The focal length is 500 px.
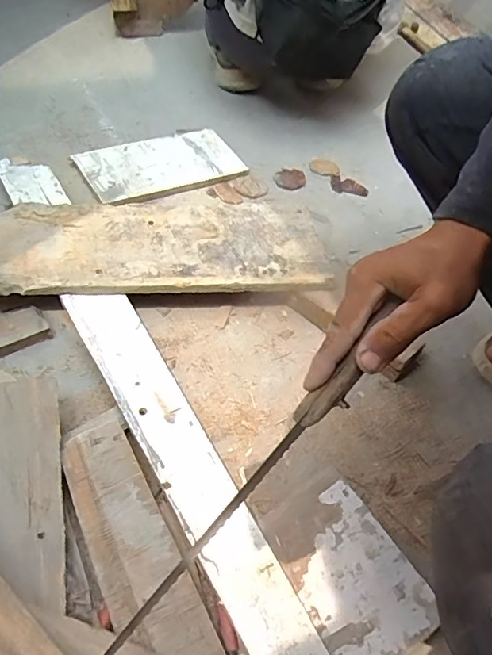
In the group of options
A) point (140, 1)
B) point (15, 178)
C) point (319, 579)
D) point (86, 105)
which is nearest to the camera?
point (319, 579)

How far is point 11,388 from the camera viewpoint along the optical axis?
52.1 centimetres

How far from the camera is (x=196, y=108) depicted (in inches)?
40.65

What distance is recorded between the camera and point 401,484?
1.854ft

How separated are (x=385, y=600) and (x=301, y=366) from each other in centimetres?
27.9

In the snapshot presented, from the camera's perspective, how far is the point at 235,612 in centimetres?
43.8

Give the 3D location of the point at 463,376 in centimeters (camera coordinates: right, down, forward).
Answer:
(28.6, 6.5, 67.1)

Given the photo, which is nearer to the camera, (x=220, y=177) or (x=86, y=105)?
(x=220, y=177)

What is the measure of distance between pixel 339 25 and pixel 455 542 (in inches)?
32.69

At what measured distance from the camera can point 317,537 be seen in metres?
0.499

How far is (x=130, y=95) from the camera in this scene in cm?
104.8

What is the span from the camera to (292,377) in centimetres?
64.0

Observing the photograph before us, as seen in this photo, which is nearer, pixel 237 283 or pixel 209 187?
pixel 237 283

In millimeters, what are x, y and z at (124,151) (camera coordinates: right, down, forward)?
(-219, -316, 888)

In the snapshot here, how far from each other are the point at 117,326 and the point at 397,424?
361 millimetres

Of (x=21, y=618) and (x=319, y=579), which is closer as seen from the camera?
(x=21, y=618)

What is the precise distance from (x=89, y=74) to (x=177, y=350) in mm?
750

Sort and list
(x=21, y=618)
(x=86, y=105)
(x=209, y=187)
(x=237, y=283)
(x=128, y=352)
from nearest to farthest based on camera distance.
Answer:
(x=21, y=618) → (x=128, y=352) → (x=237, y=283) → (x=209, y=187) → (x=86, y=105)

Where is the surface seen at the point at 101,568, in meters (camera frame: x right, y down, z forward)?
(-0.131, 0.219, 0.443)

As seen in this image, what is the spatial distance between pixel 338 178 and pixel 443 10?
898mm

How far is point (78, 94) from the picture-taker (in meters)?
0.999

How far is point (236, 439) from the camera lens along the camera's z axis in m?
0.572

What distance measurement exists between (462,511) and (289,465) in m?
0.363
